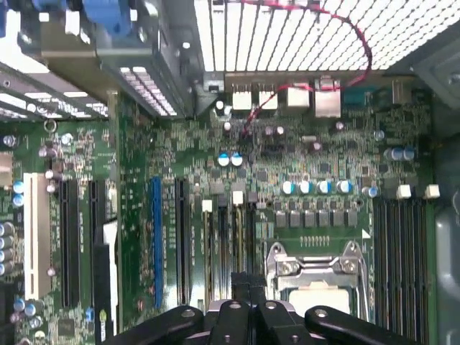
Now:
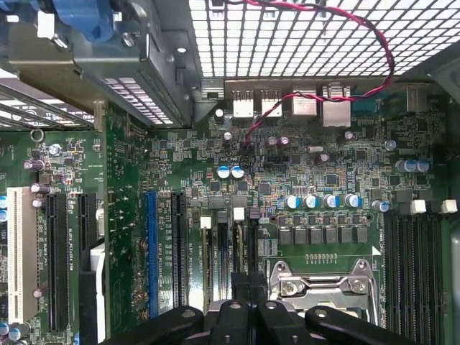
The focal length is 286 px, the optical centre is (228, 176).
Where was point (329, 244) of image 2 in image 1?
[322, 227]
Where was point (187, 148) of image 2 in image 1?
[190, 138]
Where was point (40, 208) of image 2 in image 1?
[53, 194]
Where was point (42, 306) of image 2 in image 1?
[55, 285]
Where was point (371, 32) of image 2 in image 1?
[353, 29]
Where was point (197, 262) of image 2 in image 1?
[199, 244]
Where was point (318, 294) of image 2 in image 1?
[311, 273]
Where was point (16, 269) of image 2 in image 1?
[32, 249]
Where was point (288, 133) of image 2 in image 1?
[284, 124]
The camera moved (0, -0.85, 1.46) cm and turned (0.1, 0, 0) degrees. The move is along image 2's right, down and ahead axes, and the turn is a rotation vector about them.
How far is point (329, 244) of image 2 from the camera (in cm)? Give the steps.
In image 1: (322, 227)
Lens distortion: small
Without the rotation = (322, 227) rotated by (-0.1, 0, 0) degrees = (322, 228)
Disparity in y = 228 − 244 = -16 px
Pixels from centre = 228 − 176 = 52 px
Depth = (focal length × move down − pixels from centre × move ahead) / disparity = (286 × (-0.85) − 52 × 1.46) / (-16) = (-243.1 − 75.92) / (-16) = -319.02 / (-16) = 19.9 cm
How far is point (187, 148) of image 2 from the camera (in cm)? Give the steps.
In image 1: (190, 138)
Lens distortion: small
Without the rotation = (190, 138) rotated by (-0.1, 0, 0) degrees = (190, 139)
Disparity in y = 139 − 148 = -9 px, too small to triangulate
Depth by eye ≈ 19.3 cm
